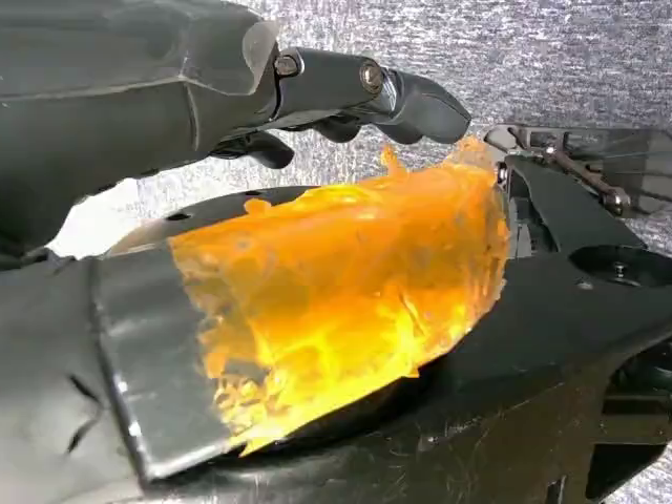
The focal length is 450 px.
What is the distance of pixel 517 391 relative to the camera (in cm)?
13.6

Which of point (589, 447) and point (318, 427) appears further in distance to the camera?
point (589, 447)

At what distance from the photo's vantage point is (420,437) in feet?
0.40

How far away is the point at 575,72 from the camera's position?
53.8cm

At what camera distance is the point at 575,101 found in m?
0.55

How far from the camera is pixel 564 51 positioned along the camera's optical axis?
53.9 cm

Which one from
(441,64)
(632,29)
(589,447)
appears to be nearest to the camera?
(589,447)

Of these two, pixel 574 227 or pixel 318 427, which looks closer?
pixel 318 427

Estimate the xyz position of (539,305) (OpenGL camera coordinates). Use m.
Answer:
(0.082, -0.021, -0.179)

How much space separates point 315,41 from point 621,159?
50.6 centimetres

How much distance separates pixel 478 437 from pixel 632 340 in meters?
0.07

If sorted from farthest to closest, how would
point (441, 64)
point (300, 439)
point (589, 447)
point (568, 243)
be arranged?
point (441, 64), point (568, 243), point (589, 447), point (300, 439)

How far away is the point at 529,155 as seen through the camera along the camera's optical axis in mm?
571

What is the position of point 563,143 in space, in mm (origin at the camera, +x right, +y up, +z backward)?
(286, 137, -556)

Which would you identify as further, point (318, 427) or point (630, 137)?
point (630, 137)

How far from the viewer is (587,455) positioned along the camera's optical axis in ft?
0.55

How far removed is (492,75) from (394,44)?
0.16 meters

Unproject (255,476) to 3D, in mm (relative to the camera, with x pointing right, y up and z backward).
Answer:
(-20, -55, -110)

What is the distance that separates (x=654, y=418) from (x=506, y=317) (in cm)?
7.1

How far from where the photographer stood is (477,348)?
15.2cm

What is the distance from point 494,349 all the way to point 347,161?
0.69 metres

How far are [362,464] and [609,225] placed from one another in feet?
0.77

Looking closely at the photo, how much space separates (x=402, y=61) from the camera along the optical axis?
67.8cm
